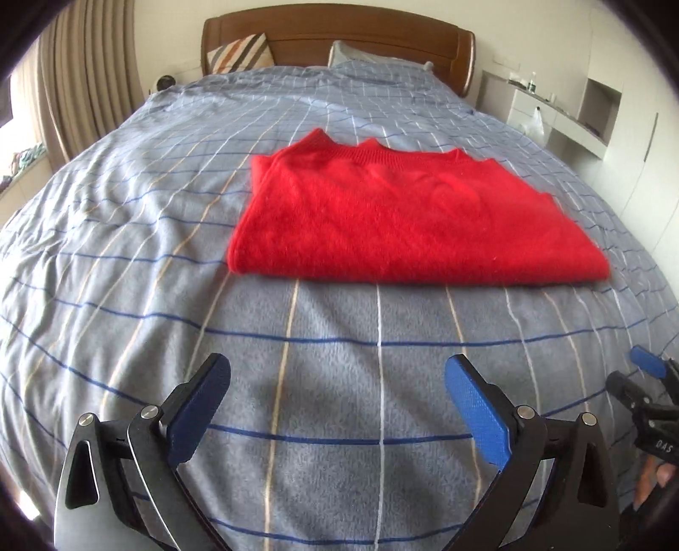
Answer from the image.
I'd like the distance from the camera to point 140,204. Say it as you would aloud.
Two hundred nineteen millimetres.

Along the viewing direction, how far away is point 458,250? Say it as you would aloud.
One hundred fifty-eight millimetres.

What is the true 3D distance from point 458,250 to point 489,312? Say it as you would aloud.
Forty-seven millimetres.

In three-dimensional space, how far apart are point 125,361 and point 145,258? Say it as you would aloud.
Ninety-one millimetres.

I'd like the distance from the camera to point 489,312. Say it as you would aloud.
One hundred fifty-one millimetres.

Distance from point 273,381 to point 140,204? Say it as you would aloud.
Two hundred forty-nine millimetres.

